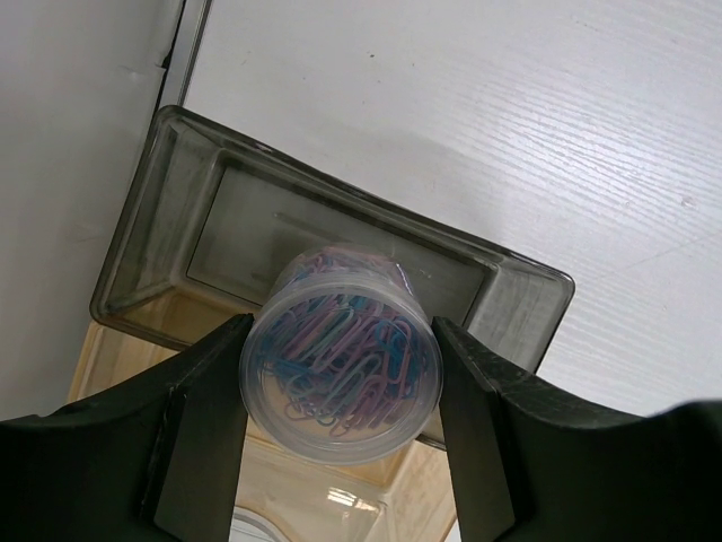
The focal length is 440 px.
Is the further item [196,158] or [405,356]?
[196,158]

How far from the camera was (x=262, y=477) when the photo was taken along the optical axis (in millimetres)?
225

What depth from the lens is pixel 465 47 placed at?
0.201m

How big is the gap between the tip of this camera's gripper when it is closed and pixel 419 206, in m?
0.091

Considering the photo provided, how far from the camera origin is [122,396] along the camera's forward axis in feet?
0.265

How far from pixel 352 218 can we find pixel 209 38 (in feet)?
0.341

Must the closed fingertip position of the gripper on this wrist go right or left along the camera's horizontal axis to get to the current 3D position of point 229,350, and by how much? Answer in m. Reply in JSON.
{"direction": "left", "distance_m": 0.030}

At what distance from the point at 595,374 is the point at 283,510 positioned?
178 millimetres

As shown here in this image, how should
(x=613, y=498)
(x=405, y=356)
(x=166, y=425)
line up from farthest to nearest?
(x=405, y=356) > (x=166, y=425) > (x=613, y=498)

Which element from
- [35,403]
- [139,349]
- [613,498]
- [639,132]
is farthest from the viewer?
[35,403]

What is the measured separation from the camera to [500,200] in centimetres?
21.7

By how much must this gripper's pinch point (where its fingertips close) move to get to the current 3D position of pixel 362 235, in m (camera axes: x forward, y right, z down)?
(0.068, 0.005, -0.037)

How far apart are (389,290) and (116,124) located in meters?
0.175

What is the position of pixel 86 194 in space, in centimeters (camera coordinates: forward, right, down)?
(21.5, -13.7, -4.1)

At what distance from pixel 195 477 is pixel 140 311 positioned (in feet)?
0.324

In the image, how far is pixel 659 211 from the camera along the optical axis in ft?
0.721

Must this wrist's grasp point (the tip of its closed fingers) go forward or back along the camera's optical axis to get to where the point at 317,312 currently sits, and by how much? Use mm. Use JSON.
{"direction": "back", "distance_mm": 23}

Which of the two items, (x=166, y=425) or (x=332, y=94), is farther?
(x=332, y=94)

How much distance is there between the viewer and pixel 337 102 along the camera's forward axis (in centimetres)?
20.5

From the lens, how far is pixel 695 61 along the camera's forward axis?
0.672ft

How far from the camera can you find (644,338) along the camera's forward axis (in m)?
0.234

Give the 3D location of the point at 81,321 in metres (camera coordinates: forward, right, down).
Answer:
(0.250, -0.161, 0.025)

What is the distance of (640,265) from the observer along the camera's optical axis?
0.741 feet

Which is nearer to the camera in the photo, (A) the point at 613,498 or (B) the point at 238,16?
(A) the point at 613,498

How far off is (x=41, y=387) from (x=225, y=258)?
0.128 metres

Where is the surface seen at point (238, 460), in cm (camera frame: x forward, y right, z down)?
(12.3, -3.5, 5.1)

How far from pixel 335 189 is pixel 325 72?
68mm
